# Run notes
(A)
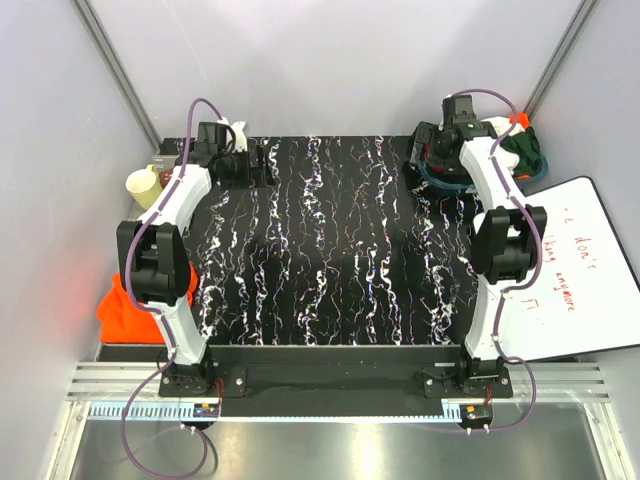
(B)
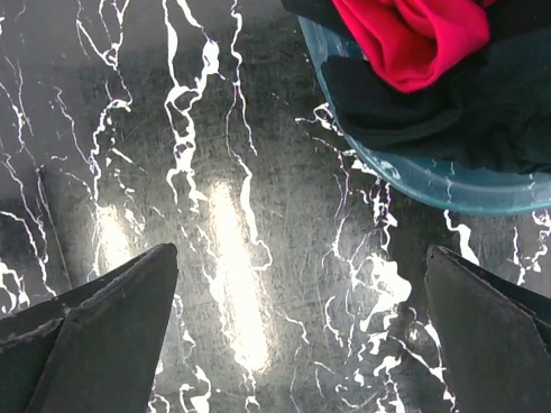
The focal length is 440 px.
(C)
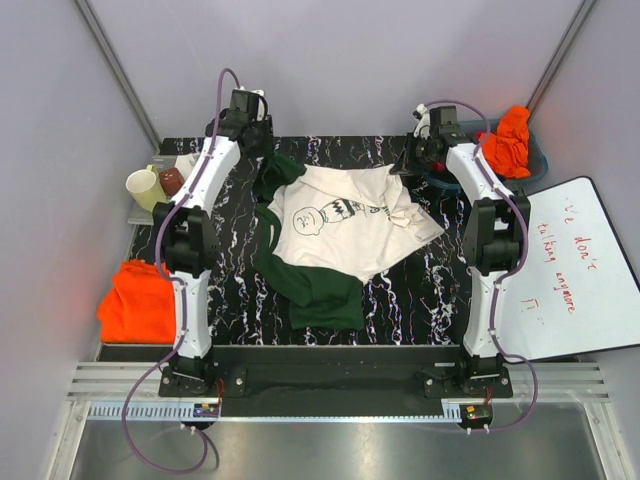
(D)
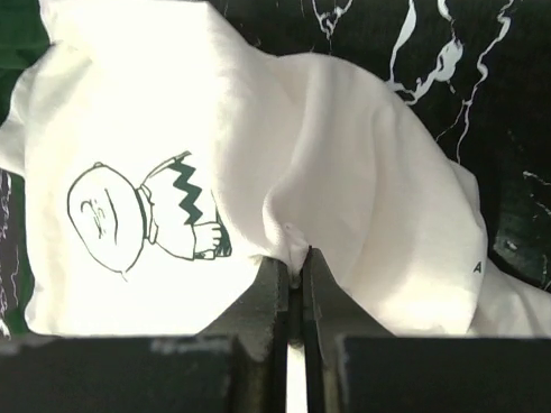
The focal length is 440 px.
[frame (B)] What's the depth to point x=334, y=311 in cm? 31.5 centimeters
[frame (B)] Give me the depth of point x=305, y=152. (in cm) 29.0 centimeters
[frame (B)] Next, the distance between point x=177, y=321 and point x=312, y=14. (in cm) 25.3 centimeters
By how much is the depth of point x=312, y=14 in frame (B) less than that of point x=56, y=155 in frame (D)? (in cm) 19.3 centimeters
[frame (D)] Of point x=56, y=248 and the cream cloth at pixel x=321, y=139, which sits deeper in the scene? point x=56, y=248
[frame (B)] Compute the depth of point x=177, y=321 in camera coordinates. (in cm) 34.8 centimeters
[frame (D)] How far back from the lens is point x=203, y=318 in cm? 34.4 centimeters
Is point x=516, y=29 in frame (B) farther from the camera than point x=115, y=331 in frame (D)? no
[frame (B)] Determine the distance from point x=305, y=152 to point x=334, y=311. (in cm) 11.6 centimeters
